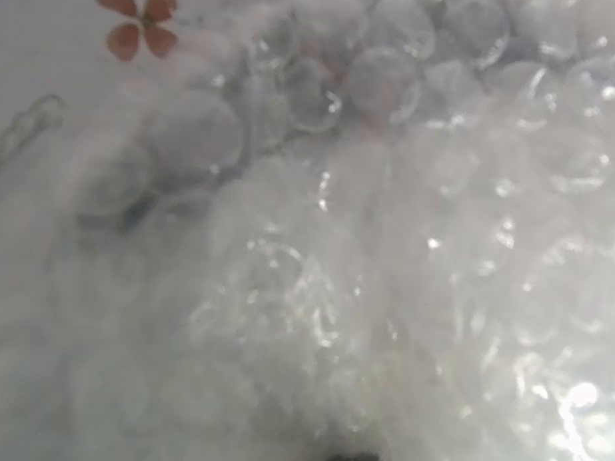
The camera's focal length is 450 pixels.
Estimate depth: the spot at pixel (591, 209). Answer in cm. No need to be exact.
7 cm

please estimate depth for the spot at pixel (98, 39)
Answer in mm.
74 mm

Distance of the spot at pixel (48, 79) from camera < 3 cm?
nope

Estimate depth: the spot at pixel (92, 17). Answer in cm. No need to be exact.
7 cm

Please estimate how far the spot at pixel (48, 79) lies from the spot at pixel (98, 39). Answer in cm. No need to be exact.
1 cm

